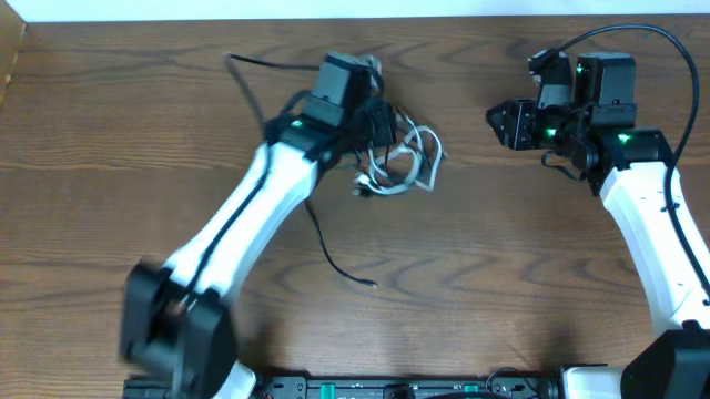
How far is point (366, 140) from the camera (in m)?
0.692
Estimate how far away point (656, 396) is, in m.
0.428
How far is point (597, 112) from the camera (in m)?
0.570
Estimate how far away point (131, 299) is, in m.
0.441
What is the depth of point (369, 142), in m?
0.706
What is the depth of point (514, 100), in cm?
68.5
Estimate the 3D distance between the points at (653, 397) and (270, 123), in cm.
46.0
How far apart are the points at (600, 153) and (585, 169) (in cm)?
2.4
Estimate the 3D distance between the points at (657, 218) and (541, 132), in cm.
22.1
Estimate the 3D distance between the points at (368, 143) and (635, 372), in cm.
41.5
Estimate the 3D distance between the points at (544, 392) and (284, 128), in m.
0.518
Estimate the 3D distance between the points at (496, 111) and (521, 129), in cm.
7.2
